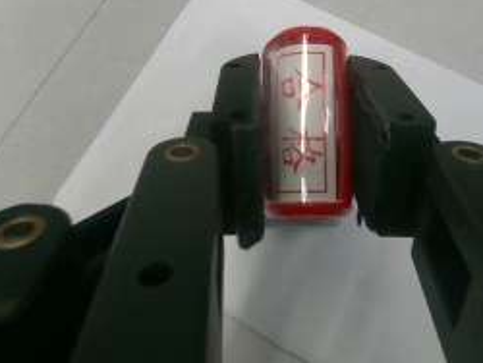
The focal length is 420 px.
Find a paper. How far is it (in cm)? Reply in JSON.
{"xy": [323, 290], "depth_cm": 13.2}
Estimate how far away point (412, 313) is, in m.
0.130
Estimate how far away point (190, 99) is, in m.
0.148
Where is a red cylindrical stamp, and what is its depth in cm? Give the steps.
Position in the image: (306, 136)
Edge pixels: (304, 27), (308, 216)
Apparent size = sqrt((308 - 304)^2 + (216 - 27)^2) = 189 px
True size: about 4.8 cm
Distance = focal length * true size / apparent size = 420 * 4.8 / 189 = 10.7 cm
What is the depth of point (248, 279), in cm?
13.3
